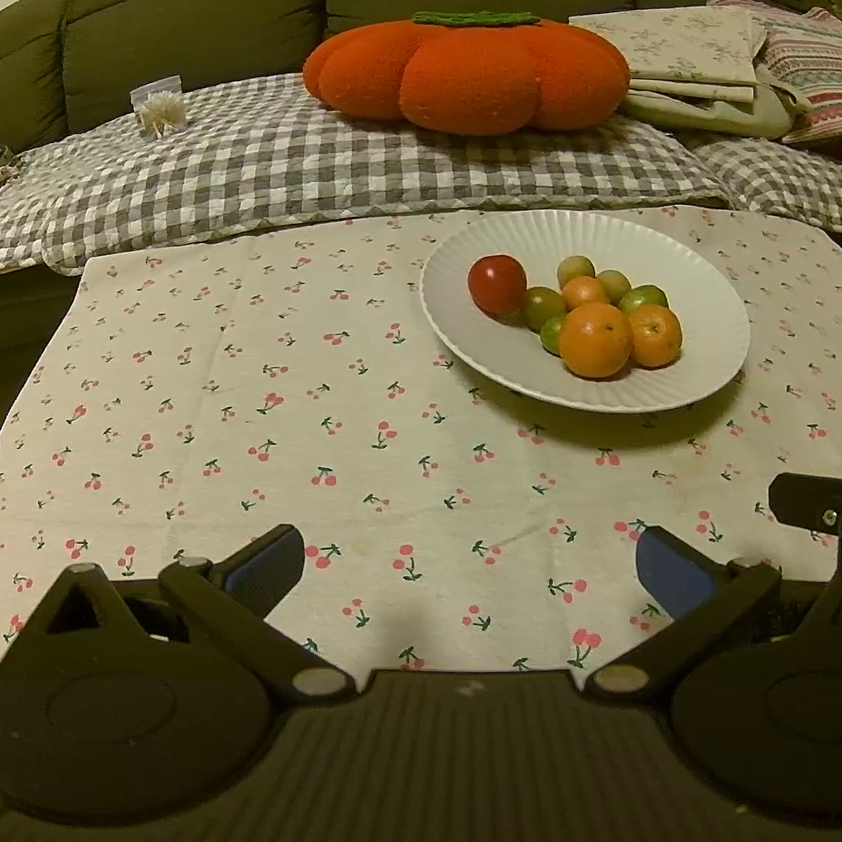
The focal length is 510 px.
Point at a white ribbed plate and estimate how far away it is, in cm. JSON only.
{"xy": [708, 306], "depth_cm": 31.7}
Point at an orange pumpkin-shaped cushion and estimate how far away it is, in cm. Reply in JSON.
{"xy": [474, 72], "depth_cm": 38.7}
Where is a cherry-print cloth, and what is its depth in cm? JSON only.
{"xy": [210, 396], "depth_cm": 29.7}
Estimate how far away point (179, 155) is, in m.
0.42
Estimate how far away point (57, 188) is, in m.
0.43
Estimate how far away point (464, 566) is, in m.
0.23
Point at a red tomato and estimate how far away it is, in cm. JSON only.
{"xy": [497, 277], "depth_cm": 30.4}
